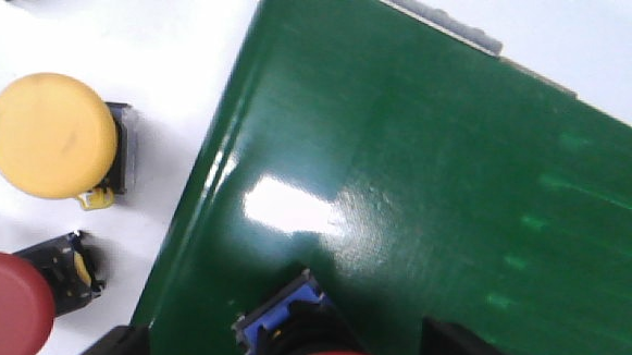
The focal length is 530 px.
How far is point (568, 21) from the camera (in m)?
0.250
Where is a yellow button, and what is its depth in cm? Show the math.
Position in the image: (50, 127)
Opposite edges: (32, 194), (71, 77)
Size in the image = sqrt((71 - 32)^2 + (194 - 77)^2) = 123 px
Actual size: about 3.8 cm
Distance = focal length * actual size / size in the image = 530 * 3.8 / 123 = 16.4 cm
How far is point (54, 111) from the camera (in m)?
0.163
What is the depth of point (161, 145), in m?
0.236
